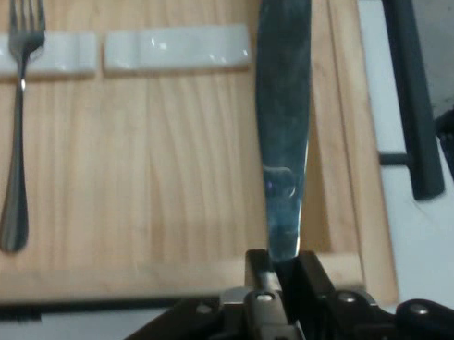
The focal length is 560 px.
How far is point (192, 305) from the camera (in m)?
0.136
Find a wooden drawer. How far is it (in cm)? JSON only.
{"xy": [144, 176], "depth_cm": 41.8}
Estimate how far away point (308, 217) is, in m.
0.341
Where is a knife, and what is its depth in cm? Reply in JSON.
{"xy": [284, 54], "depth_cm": 17.4}
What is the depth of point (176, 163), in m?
0.421
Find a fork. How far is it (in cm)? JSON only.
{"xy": [27, 30], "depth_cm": 44.3}
